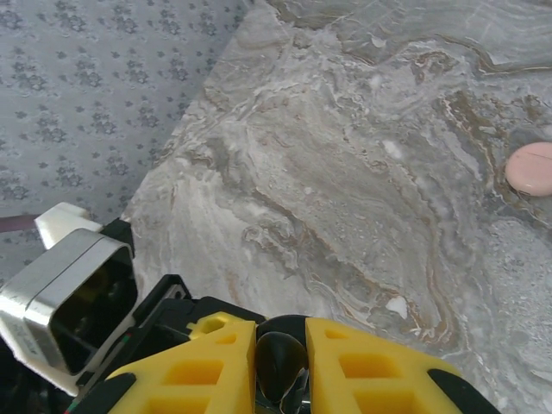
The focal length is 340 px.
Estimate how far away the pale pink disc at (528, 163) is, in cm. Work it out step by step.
Physical size ≈ 4.6 cm
Edges: (528, 145), (528, 194)
Size in the image = 194 − 145 = 49 px
Distance from the camera = focal length × physical size / size in the image = 340 × 4.6 / 49 = 31.9 cm
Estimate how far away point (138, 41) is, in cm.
61.8
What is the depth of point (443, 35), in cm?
41.8
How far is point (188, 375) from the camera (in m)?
0.072
